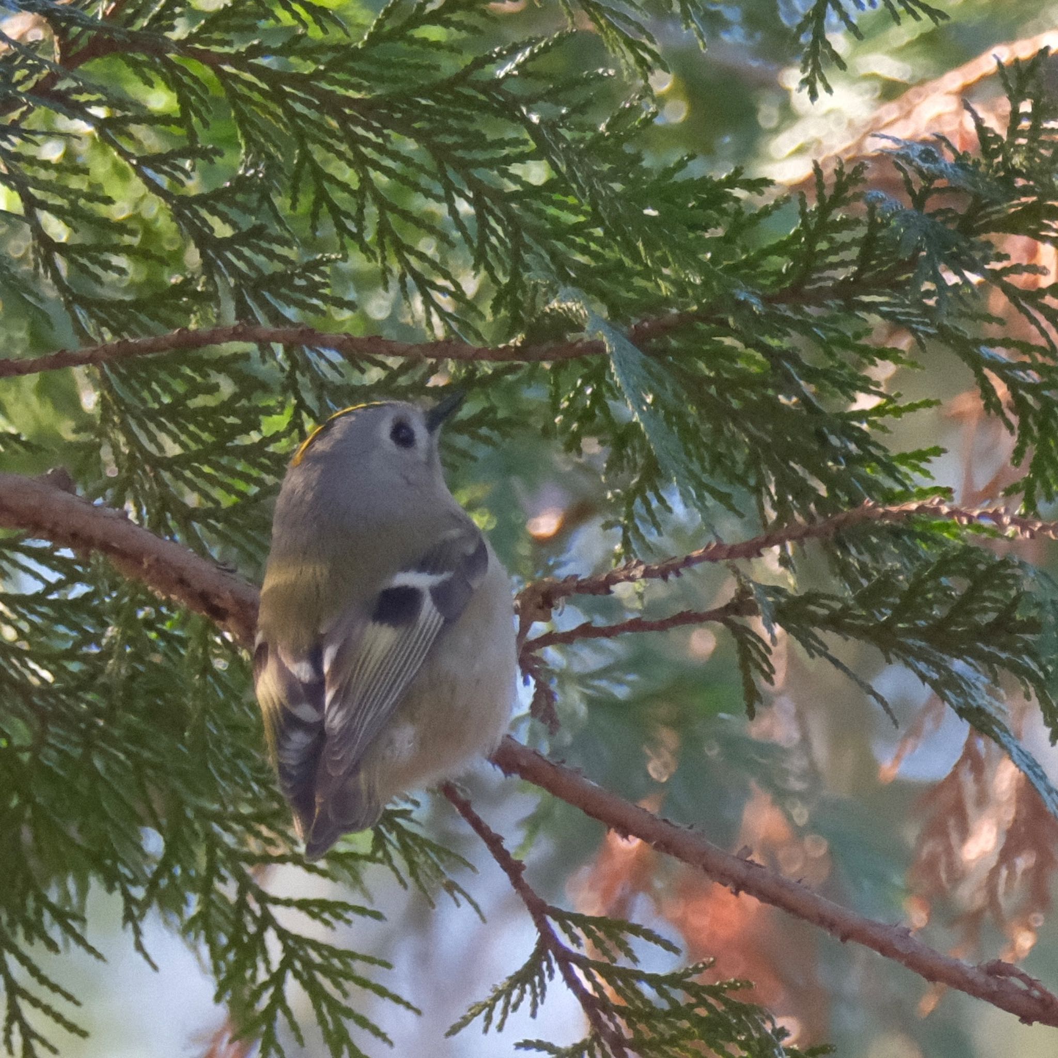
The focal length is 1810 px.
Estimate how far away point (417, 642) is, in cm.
29.2
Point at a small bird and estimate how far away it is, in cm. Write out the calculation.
Position in the image: (378, 624)
Opposite edges: (365, 827), (387, 402)
Size in the image = sqrt((387 - 365)**2 + (827 - 402)**2) = 426 px
True size ~ 7.0 cm
Distance = focal length * true size / size in the image = 1810 * 7.0 / 426 = 29.7 cm
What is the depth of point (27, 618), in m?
0.32
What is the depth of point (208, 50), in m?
0.30
